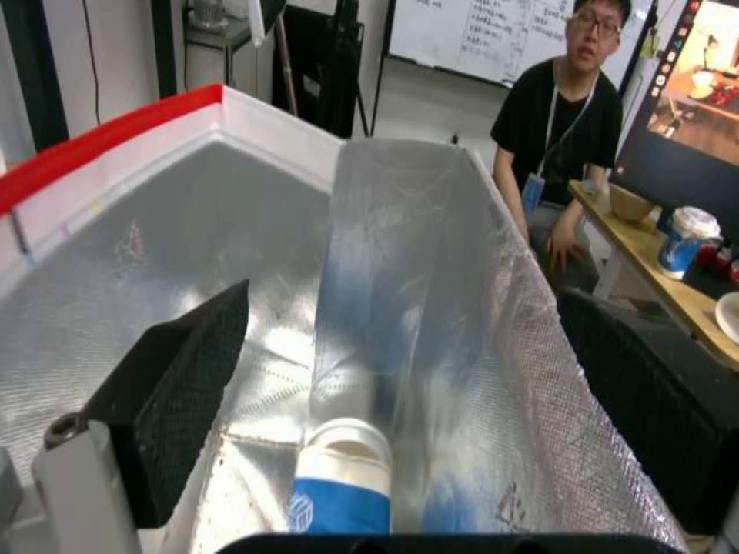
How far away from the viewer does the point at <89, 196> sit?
I'd say 18.9 cm.
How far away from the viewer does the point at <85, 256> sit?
I'd say 18.7 cm.
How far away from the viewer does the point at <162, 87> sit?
I'd say 114.4 cm.
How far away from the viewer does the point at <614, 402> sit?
I'd say 9.5 cm.
